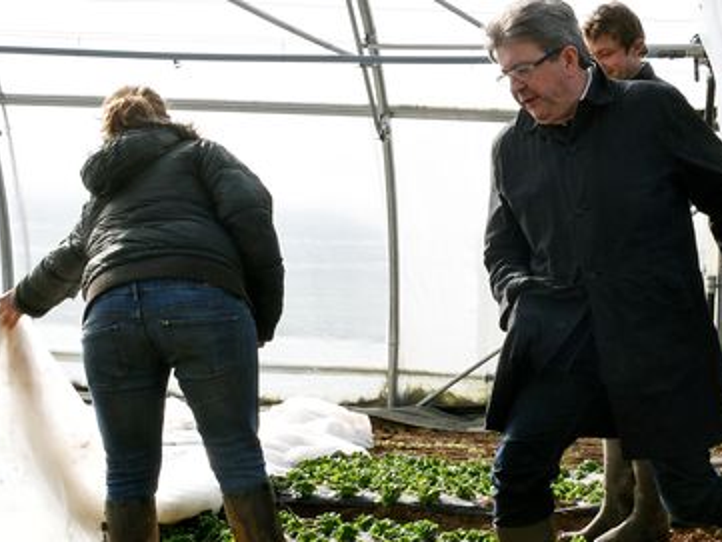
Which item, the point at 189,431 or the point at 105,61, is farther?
the point at 105,61

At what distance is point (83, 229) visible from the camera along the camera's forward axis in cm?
603

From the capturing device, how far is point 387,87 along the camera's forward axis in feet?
35.8

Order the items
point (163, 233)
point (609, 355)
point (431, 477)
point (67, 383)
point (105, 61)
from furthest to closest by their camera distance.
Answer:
point (105, 61) → point (431, 477) → point (67, 383) → point (163, 233) → point (609, 355)

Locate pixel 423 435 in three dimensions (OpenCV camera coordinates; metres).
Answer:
(0.36, 0.96, 10.70)

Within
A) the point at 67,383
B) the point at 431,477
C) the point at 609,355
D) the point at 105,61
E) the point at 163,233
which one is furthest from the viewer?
the point at 105,61

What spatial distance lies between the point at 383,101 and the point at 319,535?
4459mm

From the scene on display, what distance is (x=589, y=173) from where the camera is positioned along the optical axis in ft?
14.8

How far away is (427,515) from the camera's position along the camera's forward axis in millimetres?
7657

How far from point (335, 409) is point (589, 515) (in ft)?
9.93

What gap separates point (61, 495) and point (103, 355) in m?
1.04

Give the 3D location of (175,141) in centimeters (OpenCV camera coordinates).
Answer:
(-59, -42, 589)

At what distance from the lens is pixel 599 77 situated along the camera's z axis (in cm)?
457

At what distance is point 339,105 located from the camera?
11.1m

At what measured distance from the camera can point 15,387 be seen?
6.63m

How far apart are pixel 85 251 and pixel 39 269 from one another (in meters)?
0.33

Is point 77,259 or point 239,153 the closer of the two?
point 77,259

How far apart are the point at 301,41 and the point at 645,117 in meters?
6.50

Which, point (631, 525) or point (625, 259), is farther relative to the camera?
point (631, 525)

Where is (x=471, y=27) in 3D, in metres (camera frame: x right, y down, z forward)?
(0.63, -1.40, 10.45)

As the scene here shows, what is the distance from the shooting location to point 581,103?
4.53m

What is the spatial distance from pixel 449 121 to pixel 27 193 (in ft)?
9.21

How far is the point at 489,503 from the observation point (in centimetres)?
761
